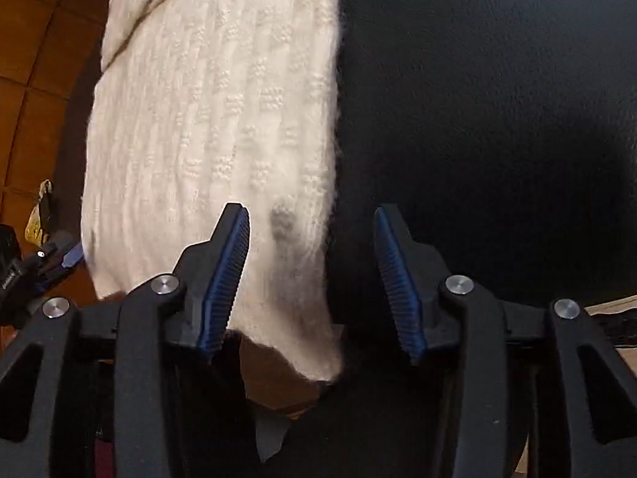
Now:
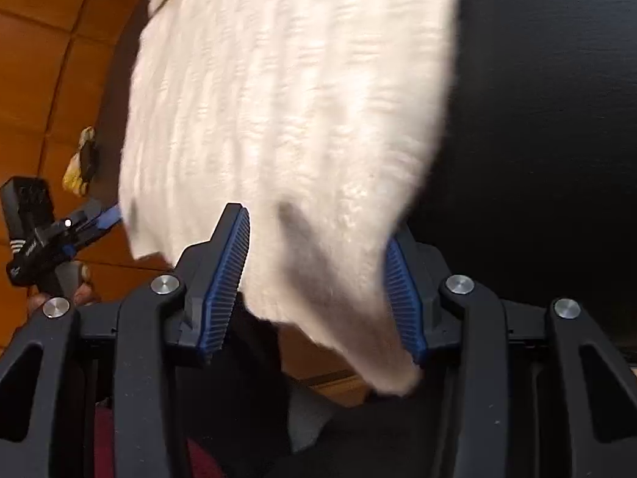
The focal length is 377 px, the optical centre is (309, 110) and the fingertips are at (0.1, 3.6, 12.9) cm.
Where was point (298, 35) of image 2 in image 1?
[224, 89]
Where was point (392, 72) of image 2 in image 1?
[293, 115]
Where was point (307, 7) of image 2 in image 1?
[230, 66]
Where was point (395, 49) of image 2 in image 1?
[294, 97]
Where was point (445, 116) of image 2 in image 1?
[331, 143]
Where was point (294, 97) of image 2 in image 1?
[223, 141]
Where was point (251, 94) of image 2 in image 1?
[189, 141]
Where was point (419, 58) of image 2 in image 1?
[311, 102]
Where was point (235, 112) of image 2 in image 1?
[177, 156]
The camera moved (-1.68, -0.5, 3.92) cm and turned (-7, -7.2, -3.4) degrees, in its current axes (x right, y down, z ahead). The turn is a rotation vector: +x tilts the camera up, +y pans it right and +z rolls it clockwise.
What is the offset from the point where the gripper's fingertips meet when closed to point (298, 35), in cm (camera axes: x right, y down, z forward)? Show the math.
Match in image 1: (224, 89)
Lens distortion: too large to triangulate
Estimated depth: about 18.1 cm
Right of the camera = (x - centre x) * depth / focal length = (298 - 309) * 18.1 / 377 = -0.5 cm
Down from the camera = (y - centre y) * depth / focal length = (35 - 110) * 18.1 / 377 = -3.6 cm
Offset = (right, down, depth) - fingertips = (-0.5, -3.6, 18.1) - (0.1, 3.6, 12.9) = (-0.6, -7.2, 5.2) cm
If I closed now, would that point be between the fingertips? no
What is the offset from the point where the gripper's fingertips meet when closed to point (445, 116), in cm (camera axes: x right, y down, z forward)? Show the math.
Match in image 1: (331, 143)
Lens distortion: too large to triangulate
Estimated depth: about 12.6 cm
Right of the camera: about 4.7 cm
Down from the camera: about 0.2 cm
Offset = (right, down, depth) - fingertips = (4.7, 0.2, 12.6) - (0.1, 3.6, 12.9) = (4.6, -3.4, -0.3) cm
If I closed now, would that point be between the fingertips? no
